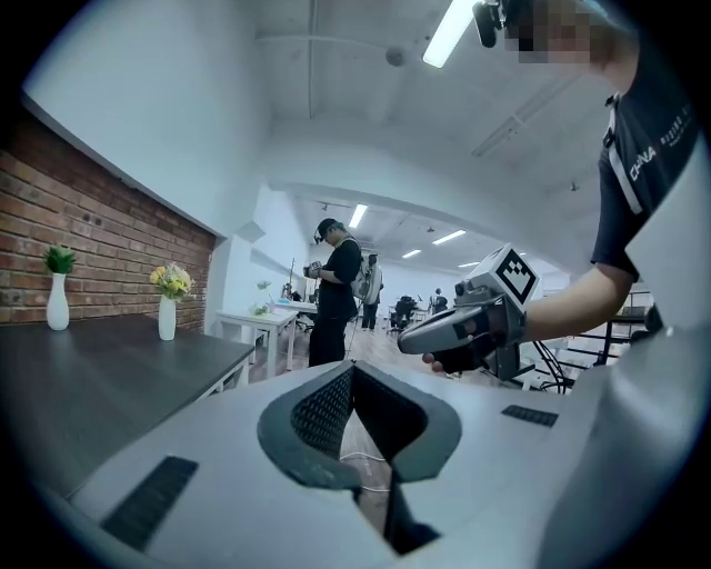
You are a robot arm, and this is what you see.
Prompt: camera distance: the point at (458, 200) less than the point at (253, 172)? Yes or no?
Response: No

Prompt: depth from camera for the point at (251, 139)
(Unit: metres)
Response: 1.22 m

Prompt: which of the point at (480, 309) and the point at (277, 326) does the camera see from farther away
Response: The point at (277, 326)

